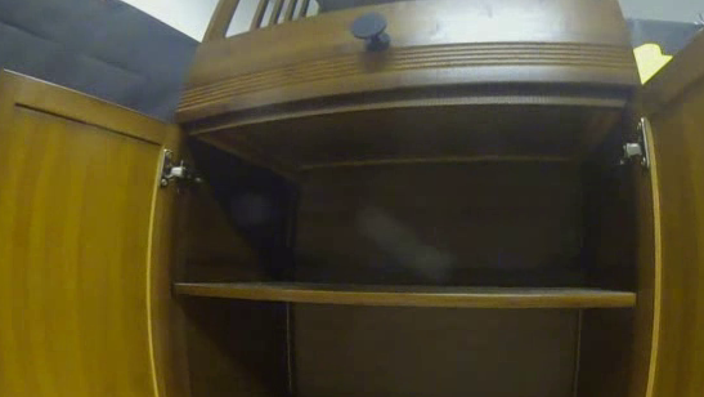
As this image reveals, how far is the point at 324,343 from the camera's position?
0.764 meters

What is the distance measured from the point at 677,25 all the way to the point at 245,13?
134.5 centimetres

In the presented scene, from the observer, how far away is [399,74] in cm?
44.2

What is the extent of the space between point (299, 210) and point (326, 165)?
115 mm

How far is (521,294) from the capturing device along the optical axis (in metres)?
0.365

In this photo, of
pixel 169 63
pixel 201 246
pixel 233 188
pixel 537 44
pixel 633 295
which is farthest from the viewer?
pixel 169 63

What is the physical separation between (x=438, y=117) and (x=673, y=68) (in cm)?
27.7

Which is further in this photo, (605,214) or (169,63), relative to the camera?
(169,63)

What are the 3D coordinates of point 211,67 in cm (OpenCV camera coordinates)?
(-20.9, -21.9, 55.3)

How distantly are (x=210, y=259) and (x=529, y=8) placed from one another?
1.861ft

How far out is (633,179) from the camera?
348 mm

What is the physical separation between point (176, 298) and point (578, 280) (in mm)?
635

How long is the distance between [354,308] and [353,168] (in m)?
0.306

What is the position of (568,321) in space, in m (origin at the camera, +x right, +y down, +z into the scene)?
(0.373, 0.236, 0.613)

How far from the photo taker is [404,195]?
75.9 cm

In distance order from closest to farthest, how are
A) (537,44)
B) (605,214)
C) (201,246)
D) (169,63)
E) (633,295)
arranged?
(633,295) → (537,44) → (605,214) → (201,246) → (169,63)

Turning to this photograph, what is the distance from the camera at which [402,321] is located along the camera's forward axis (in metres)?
0.720

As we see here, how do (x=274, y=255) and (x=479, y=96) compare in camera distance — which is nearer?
(x=479, y=96)

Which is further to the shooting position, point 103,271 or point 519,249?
point 519,249

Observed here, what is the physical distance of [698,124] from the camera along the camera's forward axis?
227mm

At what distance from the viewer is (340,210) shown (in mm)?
797

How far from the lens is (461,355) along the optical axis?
0.669m

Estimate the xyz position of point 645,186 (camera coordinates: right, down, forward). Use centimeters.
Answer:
(26.8, -2.4, 31.4)
